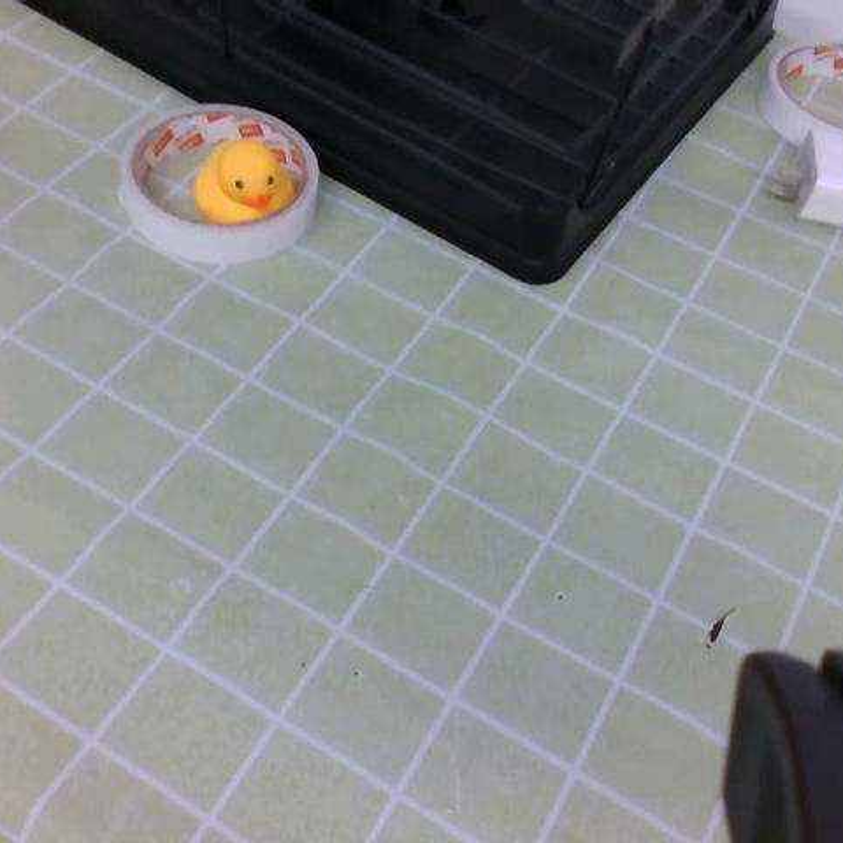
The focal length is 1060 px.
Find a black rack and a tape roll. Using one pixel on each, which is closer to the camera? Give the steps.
Black rack: pixel (534, 104), depth ~ 58.0 cm
Tape roll: pixel (220, 243), depth ~ 49.5 cm
Compare the depths: 49.5 < 58.0
Closer to the camera: tape roll
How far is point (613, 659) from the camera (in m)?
0.406
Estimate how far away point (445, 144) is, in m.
0.518
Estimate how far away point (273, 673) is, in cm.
38.8
